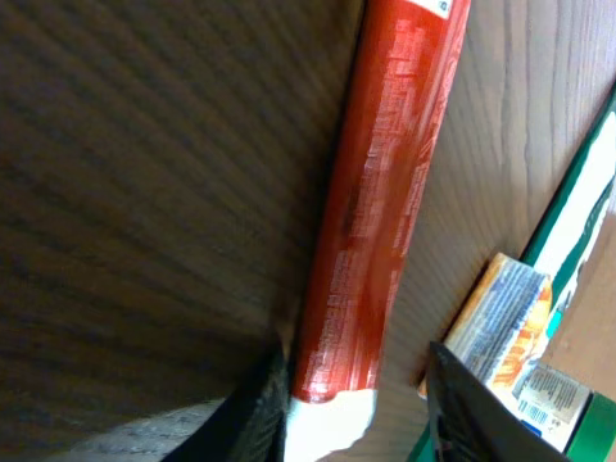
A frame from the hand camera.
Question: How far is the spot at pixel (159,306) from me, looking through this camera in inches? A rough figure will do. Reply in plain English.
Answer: That's 3 in.

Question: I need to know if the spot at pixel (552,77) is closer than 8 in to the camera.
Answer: yes

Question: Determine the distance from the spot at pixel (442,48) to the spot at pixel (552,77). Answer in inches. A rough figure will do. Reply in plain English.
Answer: roughly 5 in

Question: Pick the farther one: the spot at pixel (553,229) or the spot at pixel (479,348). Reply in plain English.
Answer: I think the spot at pixel (553,229).

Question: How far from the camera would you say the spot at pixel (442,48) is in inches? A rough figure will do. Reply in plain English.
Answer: Roughly 3 in.

